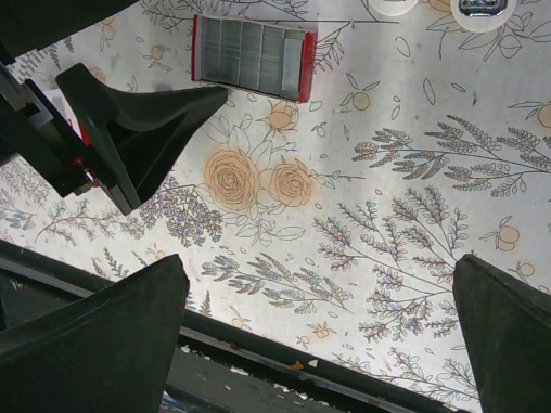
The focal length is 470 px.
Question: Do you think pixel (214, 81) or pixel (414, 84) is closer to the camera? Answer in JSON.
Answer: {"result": "pixel (414, 84)"}

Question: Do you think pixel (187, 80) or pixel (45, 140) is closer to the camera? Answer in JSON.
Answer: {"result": "pixel (45, 140)"}

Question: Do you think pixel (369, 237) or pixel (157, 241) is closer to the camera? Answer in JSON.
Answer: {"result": "pixel (369, 237)"}

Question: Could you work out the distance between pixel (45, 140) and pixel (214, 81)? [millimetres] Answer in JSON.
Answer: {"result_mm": 99}

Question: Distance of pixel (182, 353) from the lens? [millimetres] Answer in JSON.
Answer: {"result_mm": 369}

